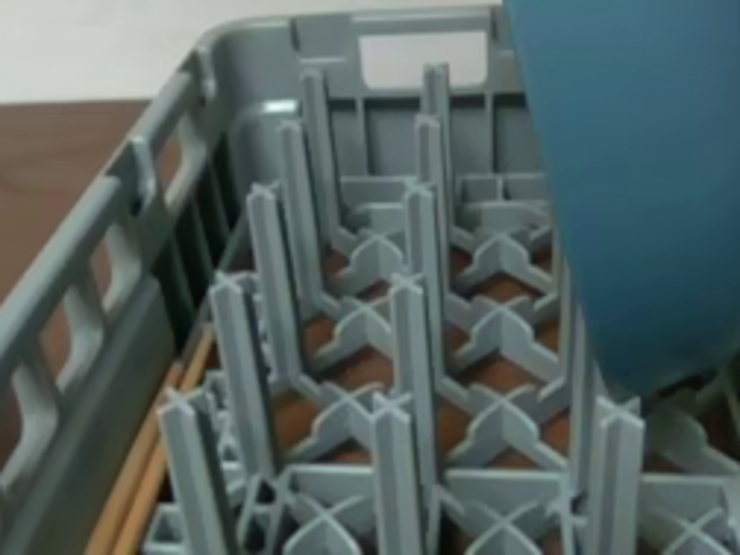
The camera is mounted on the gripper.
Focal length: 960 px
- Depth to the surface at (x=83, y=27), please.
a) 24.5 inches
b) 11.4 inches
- a
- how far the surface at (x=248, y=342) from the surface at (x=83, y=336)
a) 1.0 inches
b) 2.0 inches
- b
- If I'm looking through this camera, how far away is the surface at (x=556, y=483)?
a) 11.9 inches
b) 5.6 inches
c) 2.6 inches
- a
